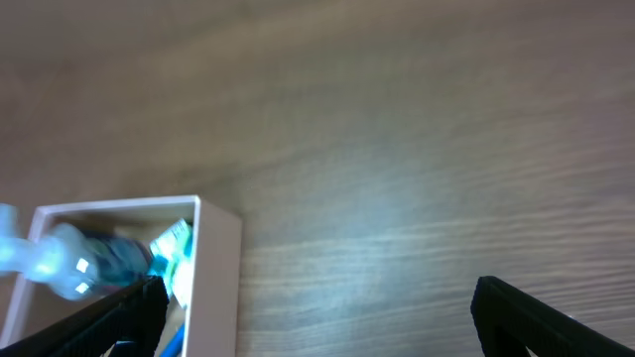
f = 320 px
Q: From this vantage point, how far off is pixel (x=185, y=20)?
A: 50.0 cm.
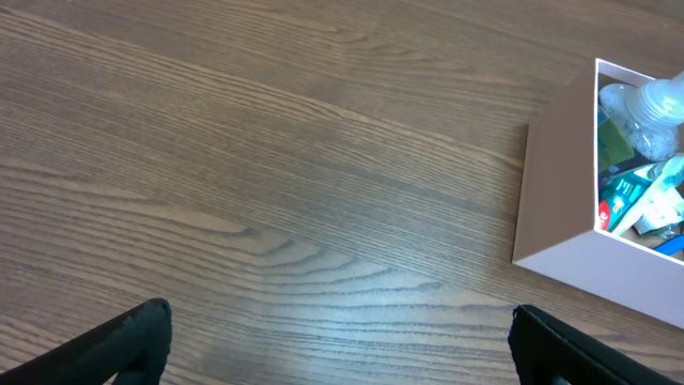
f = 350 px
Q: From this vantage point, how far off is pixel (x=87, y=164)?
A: 31.4 cm.
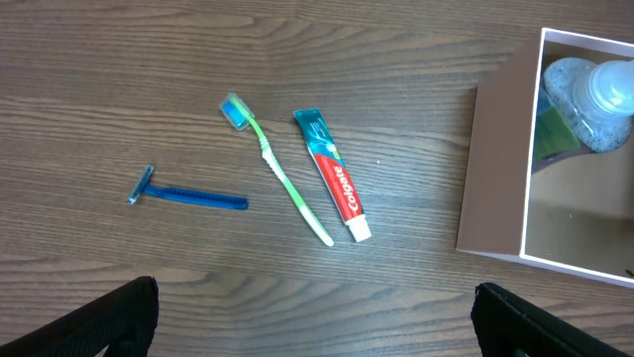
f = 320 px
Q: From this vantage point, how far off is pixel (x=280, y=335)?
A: 30.5 cm.
